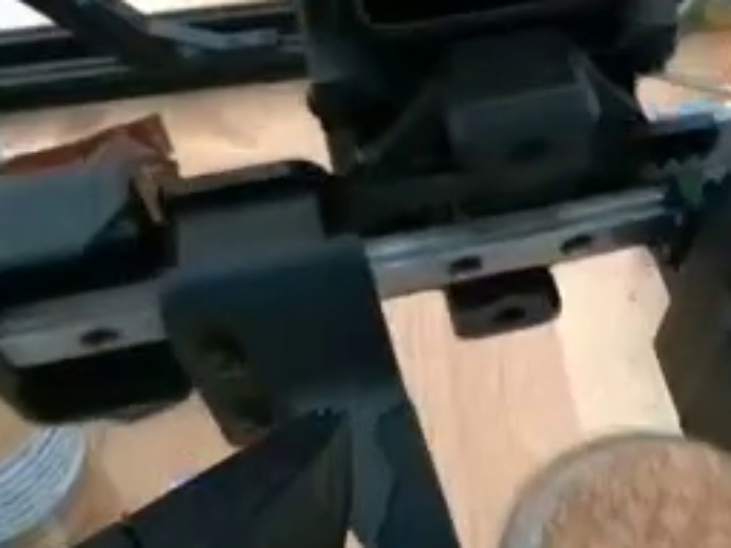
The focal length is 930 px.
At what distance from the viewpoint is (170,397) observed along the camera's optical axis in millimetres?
185

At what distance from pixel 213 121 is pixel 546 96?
0.441 meters

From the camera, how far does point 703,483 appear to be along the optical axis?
0.112m

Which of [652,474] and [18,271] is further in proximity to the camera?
[18,271]

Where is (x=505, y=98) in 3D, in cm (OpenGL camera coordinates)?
(2.2, 2.7, -14.0)

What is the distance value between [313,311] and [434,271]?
1.36 inches

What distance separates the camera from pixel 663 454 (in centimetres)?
11.5

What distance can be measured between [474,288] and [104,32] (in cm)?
44.5

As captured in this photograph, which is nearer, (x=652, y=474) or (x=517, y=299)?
(x=652, y=474)

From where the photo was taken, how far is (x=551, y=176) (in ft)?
0.502

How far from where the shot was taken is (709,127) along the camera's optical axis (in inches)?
6.17

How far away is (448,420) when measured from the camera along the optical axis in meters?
0.370

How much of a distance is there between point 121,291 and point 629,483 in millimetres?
83

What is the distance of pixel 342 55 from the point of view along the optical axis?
0.153 m

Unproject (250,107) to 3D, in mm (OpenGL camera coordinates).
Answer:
(-65, 98, -566)

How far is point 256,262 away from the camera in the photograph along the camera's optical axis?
0.133 m

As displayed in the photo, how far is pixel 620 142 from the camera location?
15.1 cm

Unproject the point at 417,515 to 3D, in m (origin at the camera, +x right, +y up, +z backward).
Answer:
(0.008, -0.034, -0.132)

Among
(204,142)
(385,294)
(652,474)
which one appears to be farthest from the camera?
(204,142)

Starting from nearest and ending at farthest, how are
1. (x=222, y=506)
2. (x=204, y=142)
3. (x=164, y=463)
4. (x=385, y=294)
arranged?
(x=222, y=506) → (x=385, y=294) → (x=164, y=463) → (x=204, y=142)

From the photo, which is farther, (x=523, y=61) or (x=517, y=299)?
(x=517, y=299)

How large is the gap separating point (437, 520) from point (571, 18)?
0.082 m

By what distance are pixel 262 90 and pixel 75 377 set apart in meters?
0.425
